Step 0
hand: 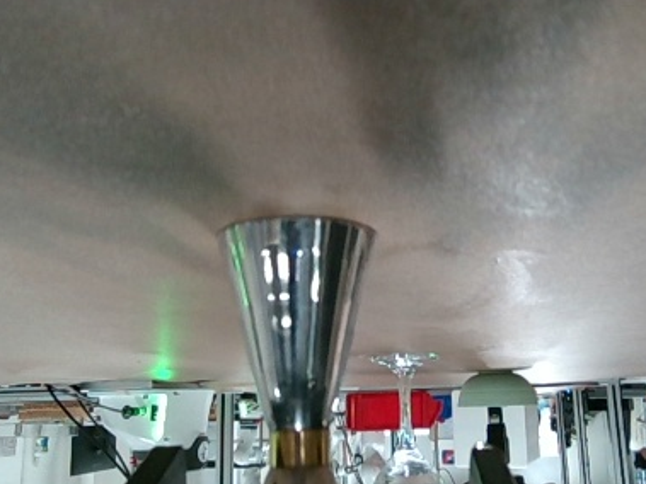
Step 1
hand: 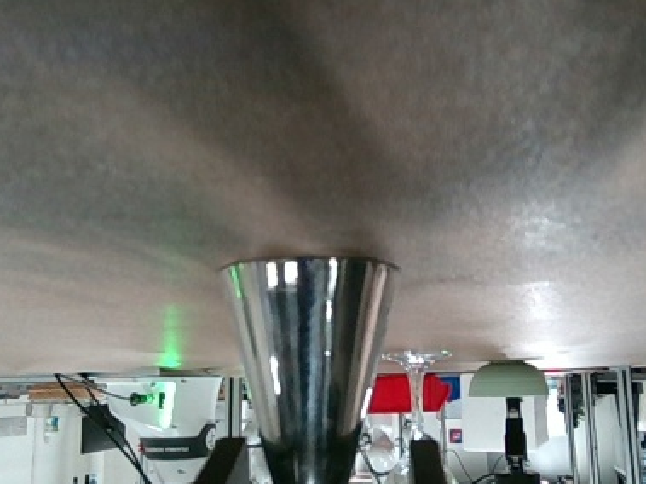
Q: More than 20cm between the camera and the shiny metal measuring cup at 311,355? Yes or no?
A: no
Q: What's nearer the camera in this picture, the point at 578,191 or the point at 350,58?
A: the point at 350,58
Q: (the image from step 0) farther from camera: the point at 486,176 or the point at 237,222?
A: the point at 237,222
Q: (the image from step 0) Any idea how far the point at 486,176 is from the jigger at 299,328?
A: 5.8cm
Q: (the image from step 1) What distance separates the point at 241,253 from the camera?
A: 12.9cm
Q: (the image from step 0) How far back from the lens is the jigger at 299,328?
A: 15.8cm
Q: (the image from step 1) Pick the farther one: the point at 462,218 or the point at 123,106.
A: the point at 462,218
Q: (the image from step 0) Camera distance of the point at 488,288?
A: 25.8cm
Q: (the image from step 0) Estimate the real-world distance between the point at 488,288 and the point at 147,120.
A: 18.5cm
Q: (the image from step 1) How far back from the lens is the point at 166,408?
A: 112.6cm
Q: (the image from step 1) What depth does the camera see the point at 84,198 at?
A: 9.1cm
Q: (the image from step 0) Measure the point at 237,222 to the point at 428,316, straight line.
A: 19.5cm
